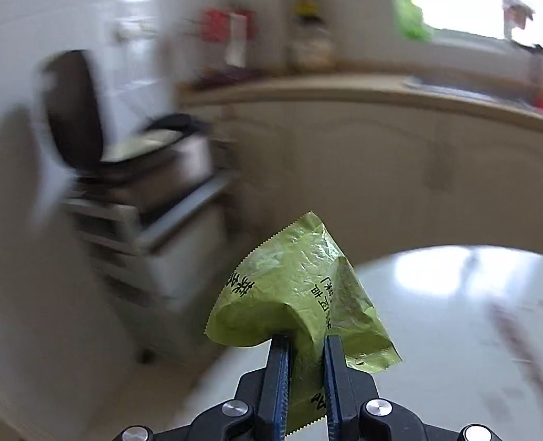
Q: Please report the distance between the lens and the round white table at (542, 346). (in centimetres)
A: Approximately 18.0 centimetres.
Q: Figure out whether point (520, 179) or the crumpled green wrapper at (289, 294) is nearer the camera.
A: The crumpled green wrapper at (289, 294).
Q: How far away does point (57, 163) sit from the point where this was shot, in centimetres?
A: Approximately 72.4 centimetres.
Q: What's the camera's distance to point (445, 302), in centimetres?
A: Approximately 24.1 centimetres.
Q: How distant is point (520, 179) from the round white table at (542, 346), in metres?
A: Approximately 0.667 metres.
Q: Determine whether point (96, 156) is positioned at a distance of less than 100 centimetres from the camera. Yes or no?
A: Yes.
